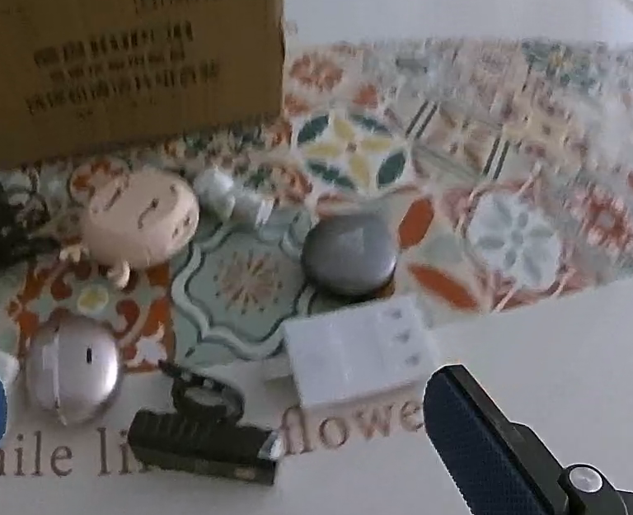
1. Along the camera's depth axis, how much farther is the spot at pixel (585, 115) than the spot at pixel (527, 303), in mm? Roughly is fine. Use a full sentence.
The depth of the spot at pixel (585, 115) exceeds that of the spot at pixel (527, 303) by 125 millimeters.
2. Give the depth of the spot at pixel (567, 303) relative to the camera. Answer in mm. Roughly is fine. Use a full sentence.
Looking through the camera, the spot at pixel (567, 303) is about 306 millimeters away.
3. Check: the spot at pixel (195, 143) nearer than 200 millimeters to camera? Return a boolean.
False
